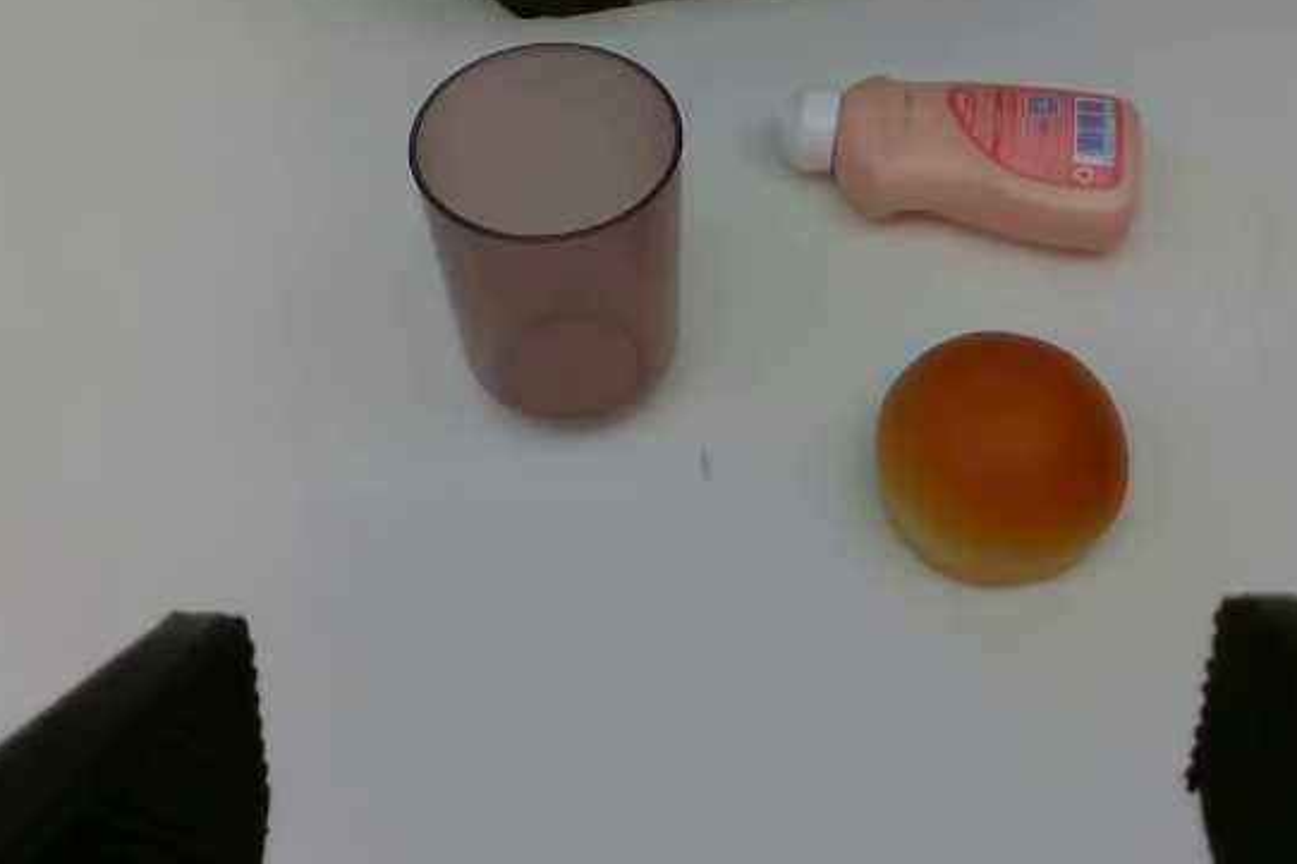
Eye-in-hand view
Edge to edge, how wide is the peach-like fruit?
Answer: 6.6 cm.
Which is closer to where the photo was taken from, the peach-like fruit or the pink white-capped bottle?
Answer: The peach-like fruit.
